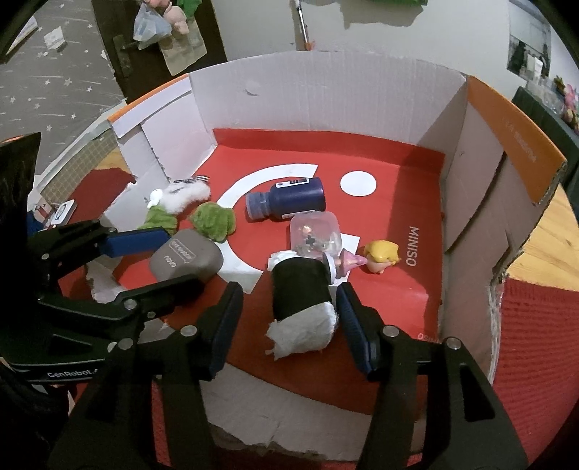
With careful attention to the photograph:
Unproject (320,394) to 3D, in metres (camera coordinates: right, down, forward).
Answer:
(0.018, 0.085, 0.093)

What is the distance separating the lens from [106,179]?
30.4 cm

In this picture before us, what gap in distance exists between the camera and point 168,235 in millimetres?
161

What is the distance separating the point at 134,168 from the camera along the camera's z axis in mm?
162

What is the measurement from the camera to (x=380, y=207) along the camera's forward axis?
15.8 centimetres

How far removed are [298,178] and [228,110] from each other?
0.115 meters

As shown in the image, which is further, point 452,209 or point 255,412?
point 452,209

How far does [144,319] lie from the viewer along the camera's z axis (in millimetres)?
89

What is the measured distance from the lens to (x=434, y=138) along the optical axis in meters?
0.142

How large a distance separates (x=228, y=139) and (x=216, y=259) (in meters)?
0.162

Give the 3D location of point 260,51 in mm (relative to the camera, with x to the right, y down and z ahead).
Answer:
(-155, -1105, 1028)

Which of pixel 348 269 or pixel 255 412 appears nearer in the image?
pixel 255 412

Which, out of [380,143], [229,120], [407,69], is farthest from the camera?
[229,120]

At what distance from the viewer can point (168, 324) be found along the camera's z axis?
0.429 feet

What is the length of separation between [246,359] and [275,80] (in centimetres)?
22.1

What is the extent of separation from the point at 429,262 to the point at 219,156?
0.233 meters

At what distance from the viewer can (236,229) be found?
16.9 cm
